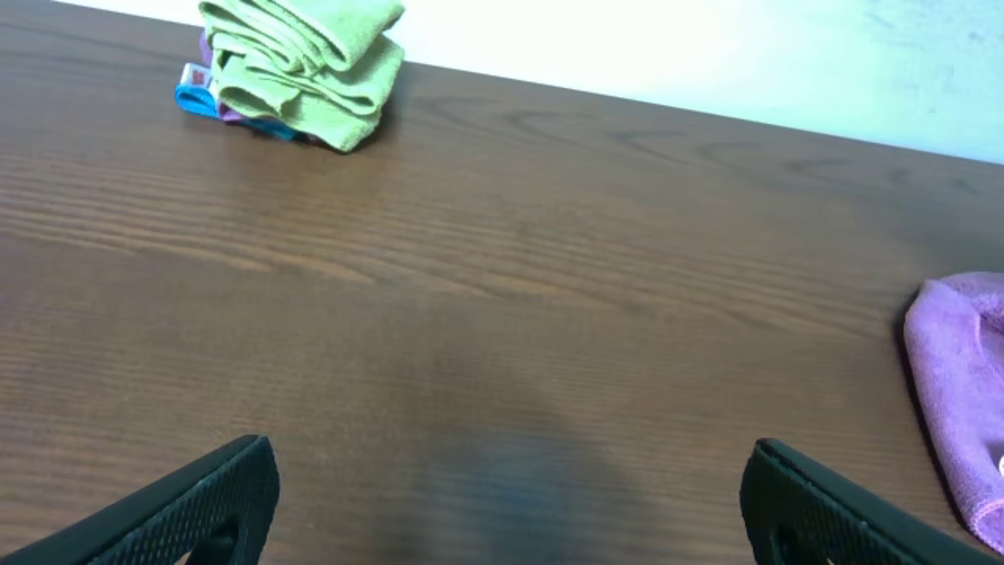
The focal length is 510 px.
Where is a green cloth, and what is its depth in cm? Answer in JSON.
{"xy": [308, 60], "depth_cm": 36.3}
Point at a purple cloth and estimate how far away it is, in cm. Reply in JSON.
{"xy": [953, 330], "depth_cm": 36.3}
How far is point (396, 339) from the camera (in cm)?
28.8
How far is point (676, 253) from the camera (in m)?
0.40
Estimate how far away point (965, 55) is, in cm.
59.2
